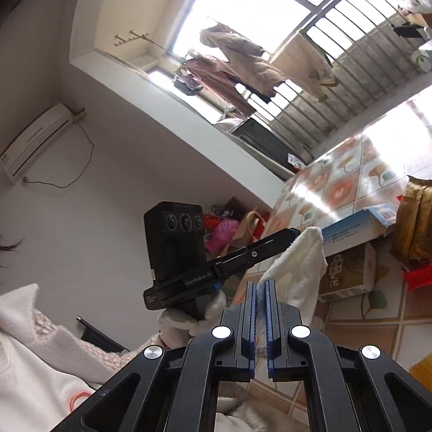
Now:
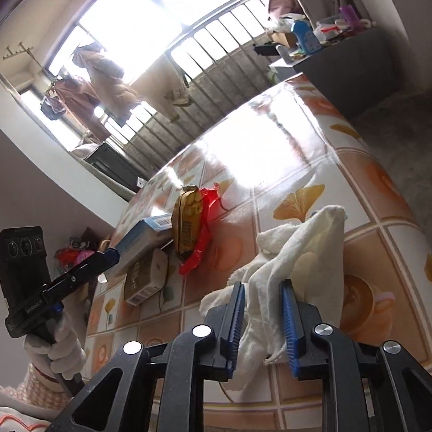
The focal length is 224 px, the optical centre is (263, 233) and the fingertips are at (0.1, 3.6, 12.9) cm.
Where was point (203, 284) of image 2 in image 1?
[431, 298]
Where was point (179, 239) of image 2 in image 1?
[411, 241]
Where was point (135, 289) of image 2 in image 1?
[336, 287]
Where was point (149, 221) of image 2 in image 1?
[375, 213]
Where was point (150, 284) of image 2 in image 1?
[361, 285]
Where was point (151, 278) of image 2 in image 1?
[364, 279]
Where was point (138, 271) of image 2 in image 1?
[341, 266]
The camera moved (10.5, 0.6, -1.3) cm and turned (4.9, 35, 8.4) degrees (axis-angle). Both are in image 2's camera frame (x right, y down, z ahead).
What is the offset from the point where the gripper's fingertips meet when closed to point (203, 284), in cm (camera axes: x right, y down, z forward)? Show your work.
In image 1: (431, 298)
Lens distortion: too large to triangulate
Depth ≈ 21.5 cm
Right of the camera ≈ -6.0 cm
Down from the camera ≈ 5.1 cm
From the fingertips = (right, down, depth) - fingertips = (-6.0, 5.1, 21.5) - (0.1, 3.6, 12.9) = (-6.1, 1.5, 8.6) cm
Would closing now pinch that exact spot? no
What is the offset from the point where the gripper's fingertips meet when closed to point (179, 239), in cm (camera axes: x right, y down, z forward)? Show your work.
In image 1: (411, 241)
Lens distortion: too large to triangulate
Depth ≈ 21.3 cm
Right of the camera ≈ -8.4 cm
Down from the camera ≈ 0.6 cm
From the fingertips = (right, down, depth) - fingertips = (-8.4, 0.6, 21.3) - (0.1, 3.6, 12.9) = (-8.5, -3.0, 8.4) cm
Would closing now pinch that exact spot? no
